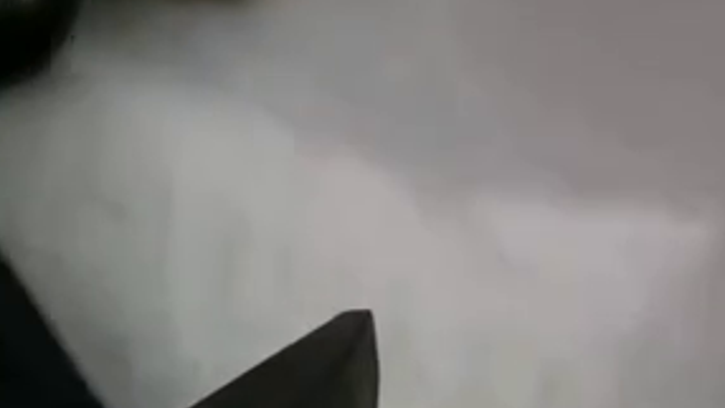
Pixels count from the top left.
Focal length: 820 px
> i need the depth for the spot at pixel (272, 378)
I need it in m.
0.083
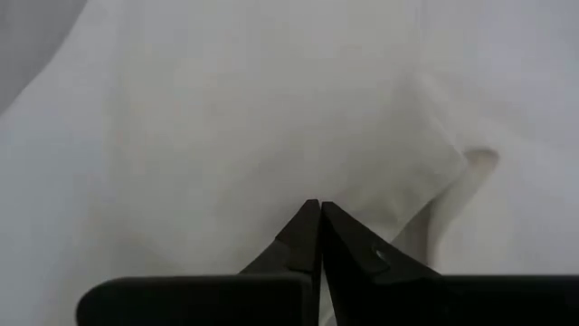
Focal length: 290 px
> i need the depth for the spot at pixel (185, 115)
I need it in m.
0.120
